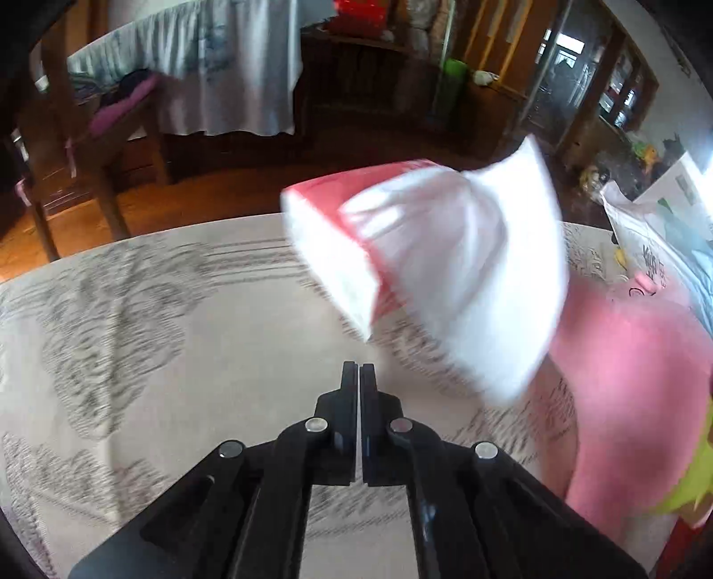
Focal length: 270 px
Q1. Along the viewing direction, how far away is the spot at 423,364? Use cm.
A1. 14.4 cm

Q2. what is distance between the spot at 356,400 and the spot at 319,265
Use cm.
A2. 7.5 cm

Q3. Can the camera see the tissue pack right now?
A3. yes

